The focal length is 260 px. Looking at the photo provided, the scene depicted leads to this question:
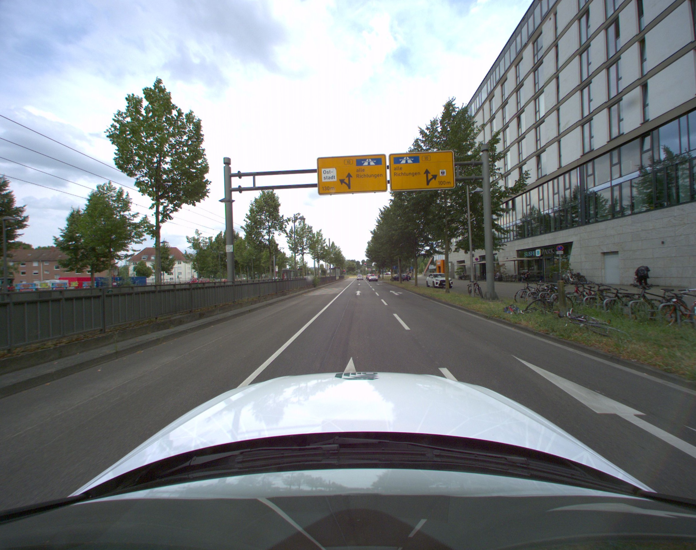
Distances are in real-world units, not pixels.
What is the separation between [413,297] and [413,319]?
8.59m

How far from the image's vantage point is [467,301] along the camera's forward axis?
12.4 metres

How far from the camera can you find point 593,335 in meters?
5.36

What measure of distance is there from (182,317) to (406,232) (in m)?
20.3

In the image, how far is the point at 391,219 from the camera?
25.2m

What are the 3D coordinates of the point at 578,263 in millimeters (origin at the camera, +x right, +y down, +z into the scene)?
(19429, -888, 22423)

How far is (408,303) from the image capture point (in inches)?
532

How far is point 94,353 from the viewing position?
486 centimetres

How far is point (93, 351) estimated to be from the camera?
16.4 feet

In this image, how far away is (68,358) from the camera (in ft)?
14.9

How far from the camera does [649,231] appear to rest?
1681 cm

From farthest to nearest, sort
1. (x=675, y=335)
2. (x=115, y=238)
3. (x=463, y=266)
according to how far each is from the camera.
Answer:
(x=463, y=266)
(x=115, y=238)
(x=675, y=335)

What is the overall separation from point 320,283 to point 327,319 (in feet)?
86.8

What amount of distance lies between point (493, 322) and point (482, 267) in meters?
36.8

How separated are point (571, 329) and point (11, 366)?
402 inches

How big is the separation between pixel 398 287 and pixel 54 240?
35795mm

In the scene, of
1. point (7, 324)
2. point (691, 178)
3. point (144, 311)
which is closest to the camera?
point (7, 324)

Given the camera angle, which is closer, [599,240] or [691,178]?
[691,178]

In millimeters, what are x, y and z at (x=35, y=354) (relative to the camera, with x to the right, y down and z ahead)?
(-5135, 1289, 4212)

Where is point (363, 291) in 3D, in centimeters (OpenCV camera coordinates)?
(100, 162, 2385)

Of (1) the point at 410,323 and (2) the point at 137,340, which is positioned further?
(1) the point at 410,323

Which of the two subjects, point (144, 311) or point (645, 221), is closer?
point (144, 311)

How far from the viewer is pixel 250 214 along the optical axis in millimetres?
16621
